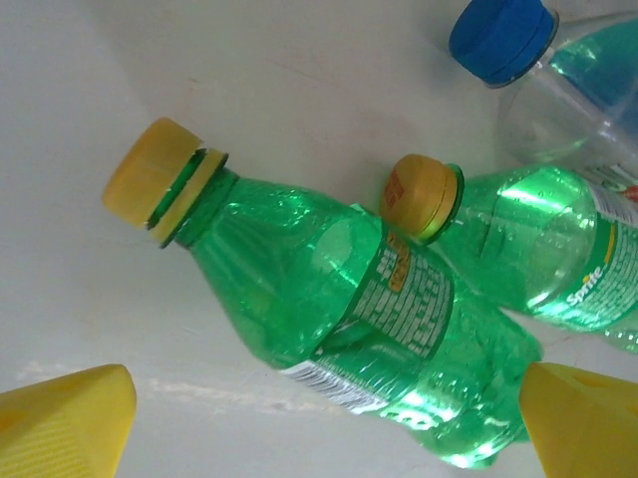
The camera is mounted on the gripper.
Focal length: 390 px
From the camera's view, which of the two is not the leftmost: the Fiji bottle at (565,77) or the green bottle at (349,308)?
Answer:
The Fiji bottle
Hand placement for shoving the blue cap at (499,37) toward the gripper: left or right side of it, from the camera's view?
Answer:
Right
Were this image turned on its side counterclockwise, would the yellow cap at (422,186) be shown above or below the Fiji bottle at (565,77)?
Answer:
Below
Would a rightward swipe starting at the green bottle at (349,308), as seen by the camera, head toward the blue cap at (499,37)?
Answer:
Yes
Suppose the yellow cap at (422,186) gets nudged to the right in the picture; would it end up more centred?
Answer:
No
